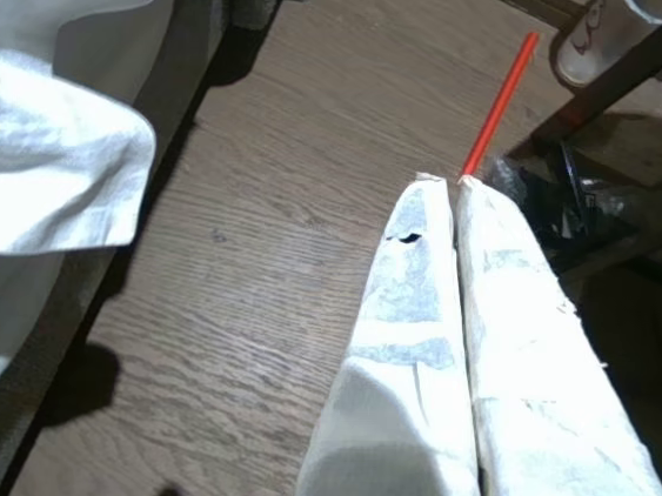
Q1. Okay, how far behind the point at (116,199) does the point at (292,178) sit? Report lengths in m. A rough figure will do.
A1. The point at (292,178) is more remote from the camera than the point at (116,199) by 0.54 m.

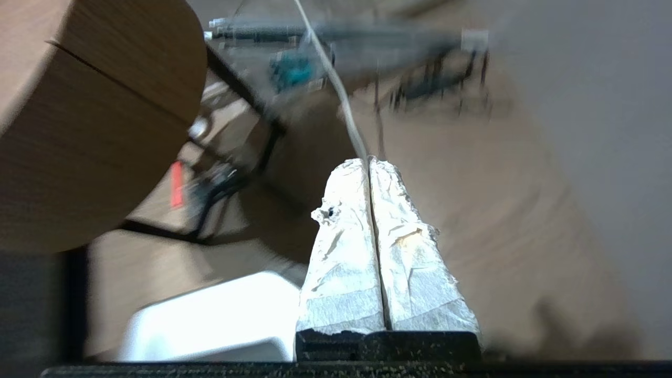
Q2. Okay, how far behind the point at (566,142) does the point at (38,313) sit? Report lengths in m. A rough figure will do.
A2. The point at (38,313) is more remote from the camera than the point at (566,142) by 0.20 m.

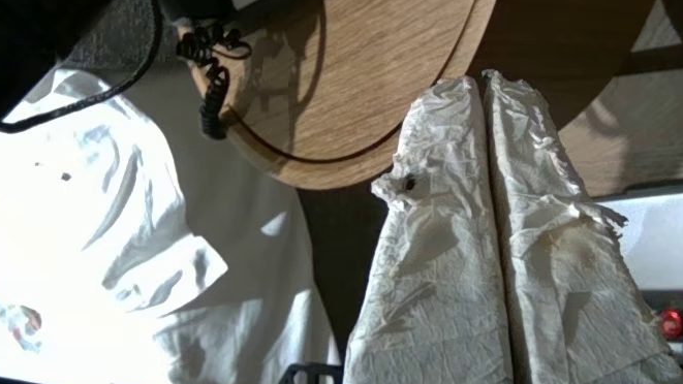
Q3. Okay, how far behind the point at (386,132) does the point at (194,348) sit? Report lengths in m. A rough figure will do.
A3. The point at (194,348) is more remote from the camera than the point at (386,132) by 0.51 m.

